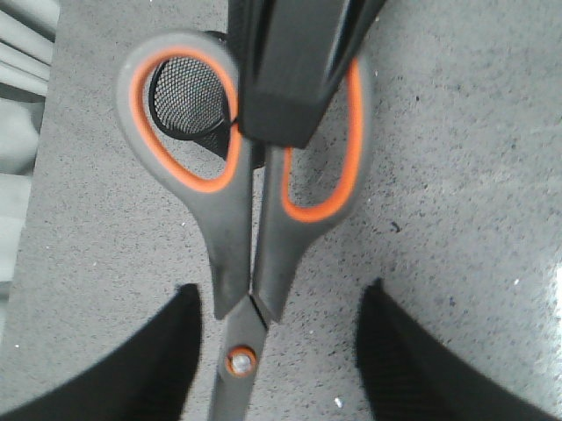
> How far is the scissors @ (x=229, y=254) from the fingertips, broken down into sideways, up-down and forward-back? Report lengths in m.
0.015 m left, 0.007 m up, 0.022 m forward
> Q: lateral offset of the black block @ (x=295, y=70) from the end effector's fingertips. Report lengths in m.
0.004 m right
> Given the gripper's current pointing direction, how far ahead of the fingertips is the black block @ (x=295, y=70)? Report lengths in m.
0.019 m
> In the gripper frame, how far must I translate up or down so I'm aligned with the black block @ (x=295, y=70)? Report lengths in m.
0.062 m up
